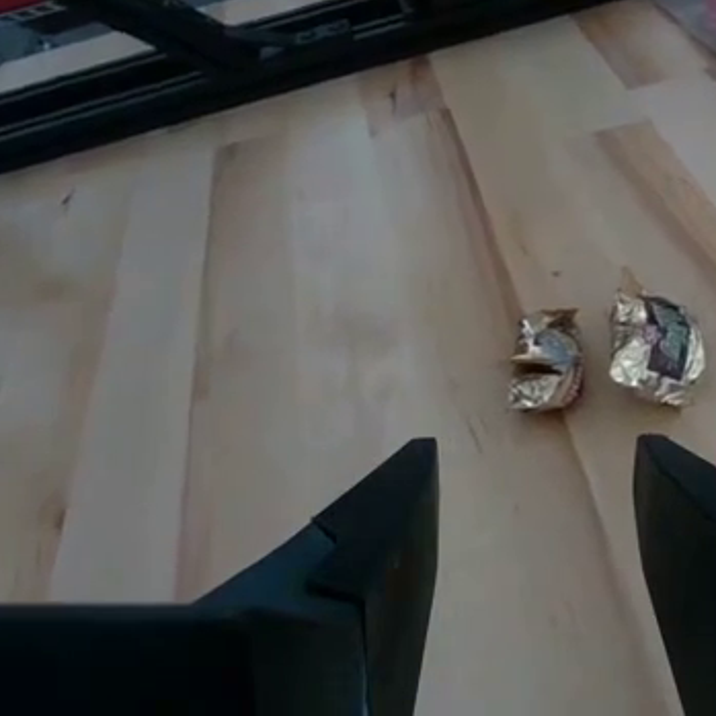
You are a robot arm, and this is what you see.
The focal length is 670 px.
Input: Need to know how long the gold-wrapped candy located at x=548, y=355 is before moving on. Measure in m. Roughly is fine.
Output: around 0.03 m
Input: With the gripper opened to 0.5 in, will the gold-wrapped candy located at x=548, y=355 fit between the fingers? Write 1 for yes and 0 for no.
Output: 0
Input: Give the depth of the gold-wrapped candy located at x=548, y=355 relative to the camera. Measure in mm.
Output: around 225 mm
